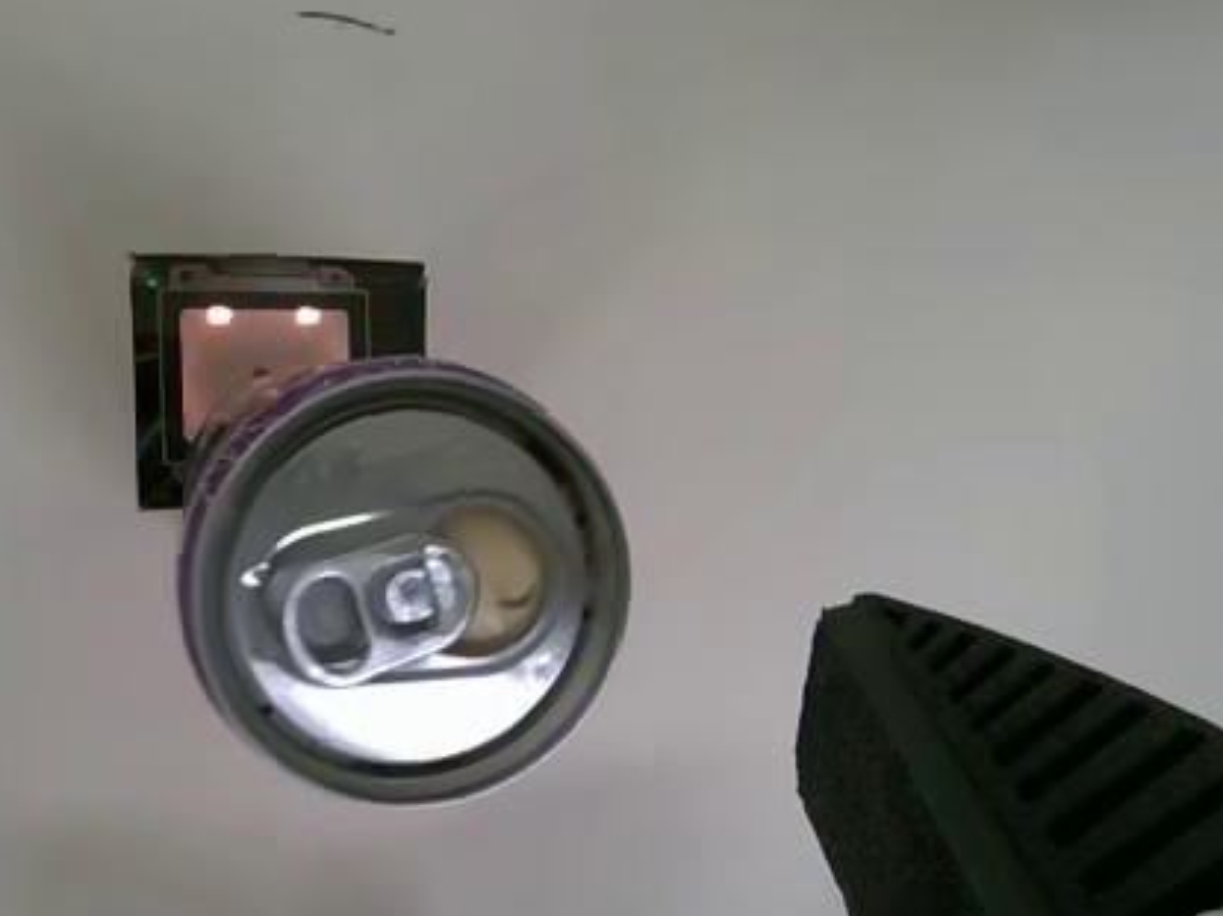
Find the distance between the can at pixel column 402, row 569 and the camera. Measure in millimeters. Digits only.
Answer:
138
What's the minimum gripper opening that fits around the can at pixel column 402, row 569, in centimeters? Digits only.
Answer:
5.6
